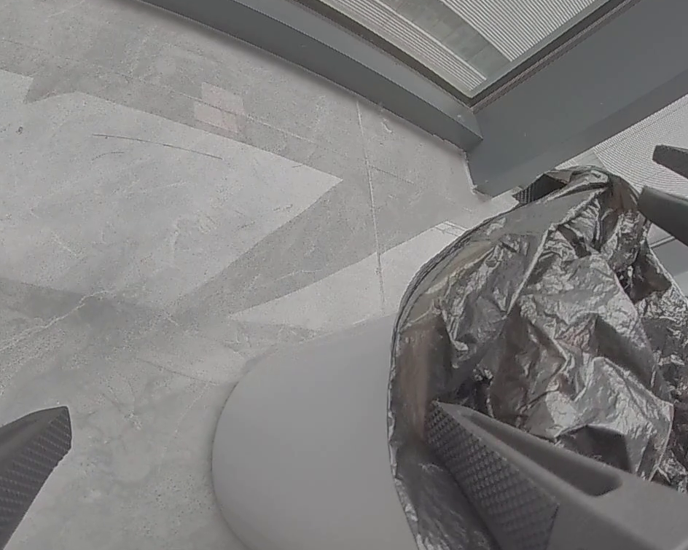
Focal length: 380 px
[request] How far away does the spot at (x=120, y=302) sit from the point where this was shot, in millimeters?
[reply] 235mm.
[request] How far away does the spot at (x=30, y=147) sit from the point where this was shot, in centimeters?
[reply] 20.7cm.
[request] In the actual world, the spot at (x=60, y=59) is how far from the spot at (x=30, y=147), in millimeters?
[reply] 98mm.
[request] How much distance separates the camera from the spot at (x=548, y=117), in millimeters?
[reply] 534mm.
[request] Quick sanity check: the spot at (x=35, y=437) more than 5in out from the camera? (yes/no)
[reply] No.
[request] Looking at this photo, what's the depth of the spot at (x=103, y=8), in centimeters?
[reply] 26.7cm.
